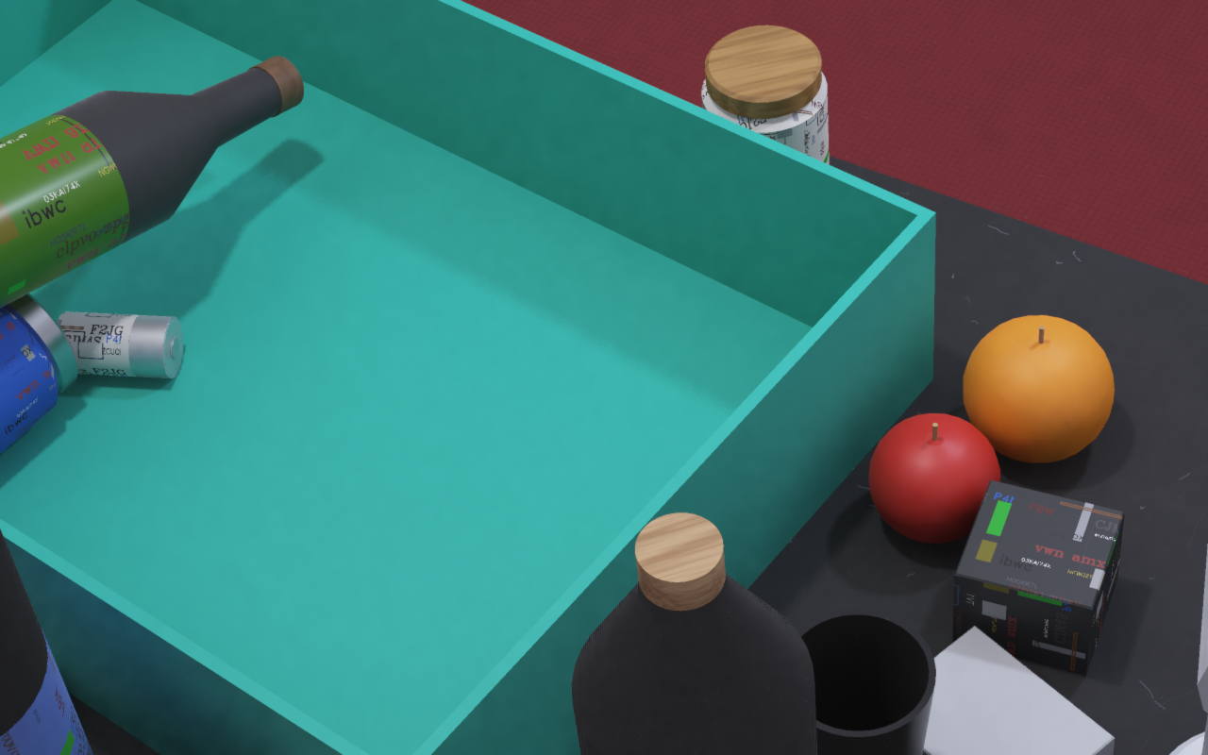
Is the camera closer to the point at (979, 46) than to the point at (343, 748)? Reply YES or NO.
NO.
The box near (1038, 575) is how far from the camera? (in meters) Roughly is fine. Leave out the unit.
1.2
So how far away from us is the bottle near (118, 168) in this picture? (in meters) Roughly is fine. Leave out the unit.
1.3
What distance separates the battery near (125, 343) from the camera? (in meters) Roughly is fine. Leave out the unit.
1.3
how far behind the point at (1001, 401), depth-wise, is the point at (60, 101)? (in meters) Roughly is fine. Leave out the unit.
0.3
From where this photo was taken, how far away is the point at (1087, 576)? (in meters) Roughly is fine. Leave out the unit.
1.2
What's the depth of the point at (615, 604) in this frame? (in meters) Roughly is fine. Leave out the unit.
1.1
